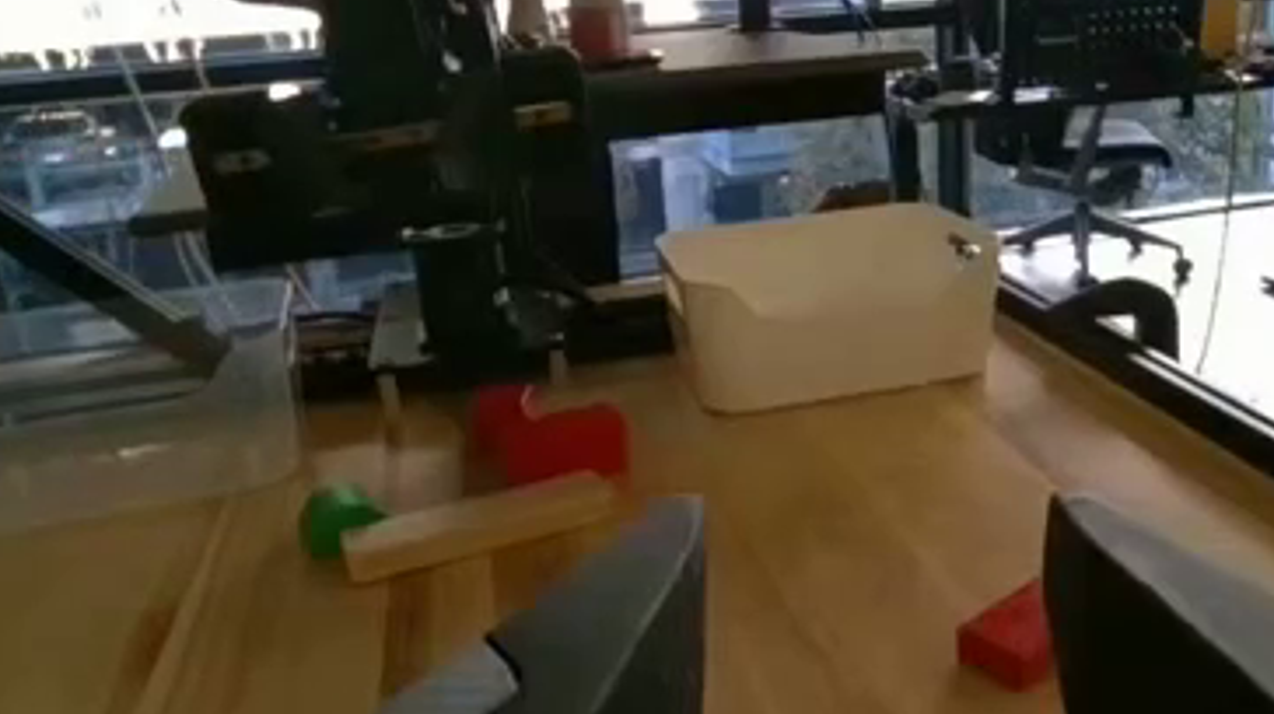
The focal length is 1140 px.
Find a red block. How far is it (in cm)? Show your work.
Position in the image: (1006, 645)
Endpoints: (994, 603), (1016, 688)
Size in the image = √((1016 − 994)² + (688 − 603)²) = 88 px
Physical size ≈ 3.2 cm
Distance = focal length × physical size ÷ size in the image = 1140 × 3.2 ÷ 88 = 41.5 cm
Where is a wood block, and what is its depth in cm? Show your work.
Position in the image: (446, 533)
Endpoints: (344, 558), (609, 492)
Size in the image = √((609 − 344)² + (558 − 492)²) = 273 px
Physical size ≈ 12.3 cm
Distance = focal length × physical size ÷ size in the image = 1140 × 12.3 ÷ 273 = 51.4 cm
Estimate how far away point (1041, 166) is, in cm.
374.0
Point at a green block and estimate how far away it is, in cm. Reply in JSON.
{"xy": [334, 512], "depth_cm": 53.1}
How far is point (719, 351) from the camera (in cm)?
65.3
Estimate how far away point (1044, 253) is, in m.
3.759
